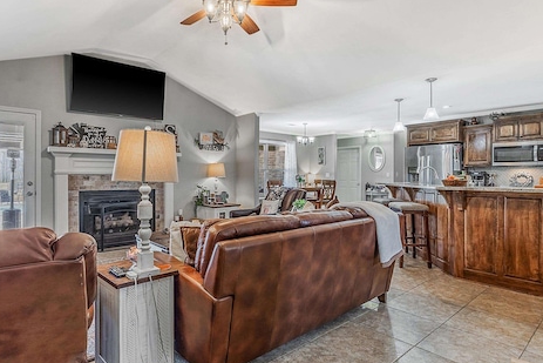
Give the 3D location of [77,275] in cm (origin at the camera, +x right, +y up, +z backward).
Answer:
(-77, -37, -128)

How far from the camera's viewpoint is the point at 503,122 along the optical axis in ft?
20.1

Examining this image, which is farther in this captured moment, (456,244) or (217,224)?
(456,244)

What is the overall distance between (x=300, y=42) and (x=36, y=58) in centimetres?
363

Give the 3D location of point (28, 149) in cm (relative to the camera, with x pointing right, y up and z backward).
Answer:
(-335, 44, -436)

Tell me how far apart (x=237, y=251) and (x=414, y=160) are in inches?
261

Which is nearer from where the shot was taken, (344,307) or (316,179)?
(344,307)

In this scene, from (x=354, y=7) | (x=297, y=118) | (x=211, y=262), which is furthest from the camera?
(x=297, y=118)

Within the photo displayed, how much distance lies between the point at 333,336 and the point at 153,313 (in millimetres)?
1324

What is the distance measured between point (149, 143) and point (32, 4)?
213 cm

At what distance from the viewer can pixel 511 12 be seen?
9.56ft

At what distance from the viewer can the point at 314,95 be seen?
5.36 m

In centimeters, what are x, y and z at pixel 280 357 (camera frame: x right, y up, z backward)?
(5, -112, -214)

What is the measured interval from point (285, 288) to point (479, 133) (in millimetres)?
6086

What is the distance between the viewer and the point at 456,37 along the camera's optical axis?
3347 millimetres

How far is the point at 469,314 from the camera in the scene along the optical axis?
2882mm

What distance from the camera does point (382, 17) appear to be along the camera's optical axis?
3.15m

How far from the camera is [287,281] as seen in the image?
1972 mm

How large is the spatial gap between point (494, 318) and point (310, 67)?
333 cm

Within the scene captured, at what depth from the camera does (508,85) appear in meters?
4.75

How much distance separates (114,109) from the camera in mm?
5003

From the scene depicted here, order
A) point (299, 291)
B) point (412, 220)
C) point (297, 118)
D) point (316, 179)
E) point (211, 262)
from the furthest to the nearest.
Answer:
1. point (316, 179)
2. point (297, 118)
3. point (412, 220)
4. point (299, 291)
5. point (211, 262)

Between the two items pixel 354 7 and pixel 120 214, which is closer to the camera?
pixel 354 7
